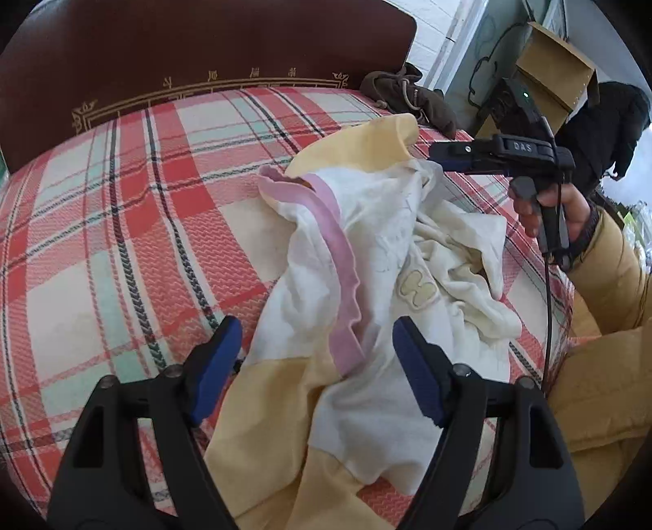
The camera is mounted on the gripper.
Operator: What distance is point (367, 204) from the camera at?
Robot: 18.8 cm.
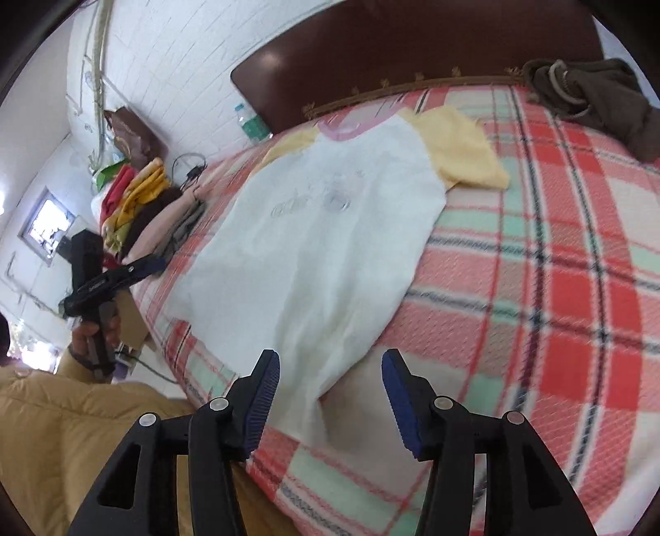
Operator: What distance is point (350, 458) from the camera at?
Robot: 13.0 cm.
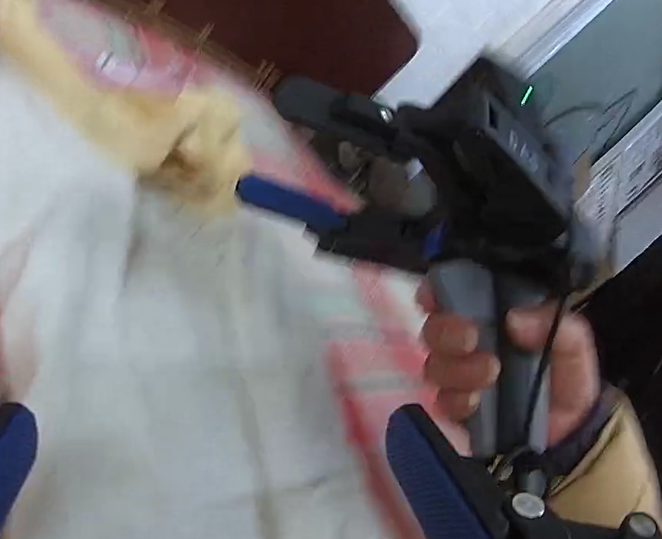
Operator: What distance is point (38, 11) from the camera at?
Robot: 28.6 cm.
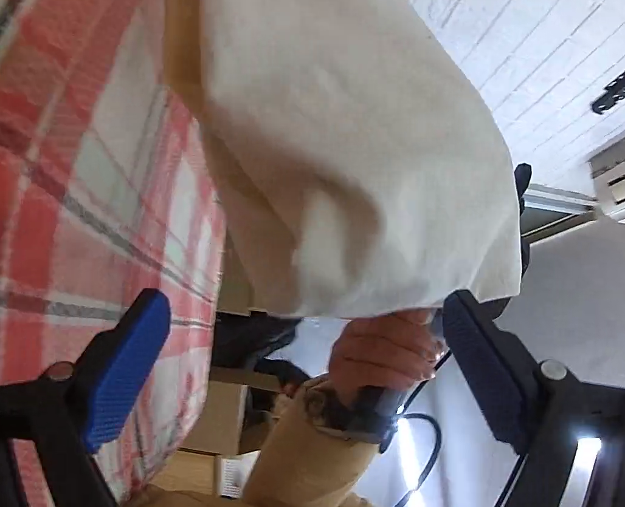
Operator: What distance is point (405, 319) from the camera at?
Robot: 23.0 cm.
